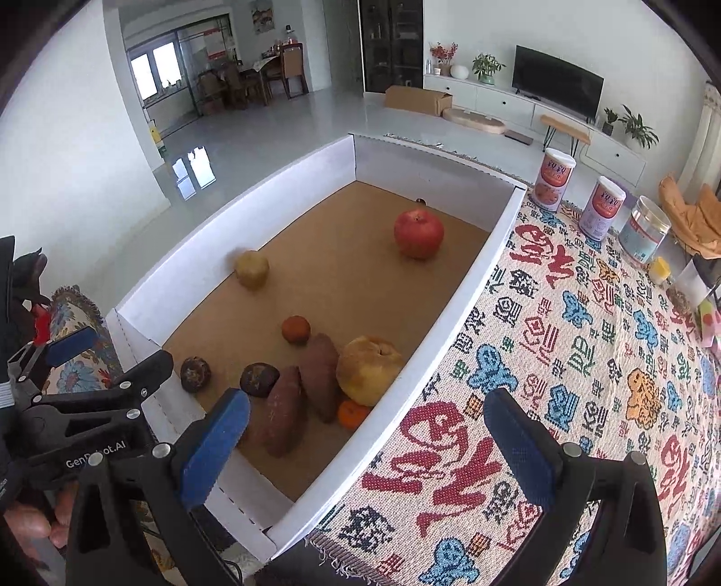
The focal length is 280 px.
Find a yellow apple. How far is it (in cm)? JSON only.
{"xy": [370, 370], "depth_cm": 21.7}
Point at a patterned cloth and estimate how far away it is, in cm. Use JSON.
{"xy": [586, 361], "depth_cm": 27.1}
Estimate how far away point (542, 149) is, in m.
1.797
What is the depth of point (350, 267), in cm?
36.4
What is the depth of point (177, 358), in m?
0.299
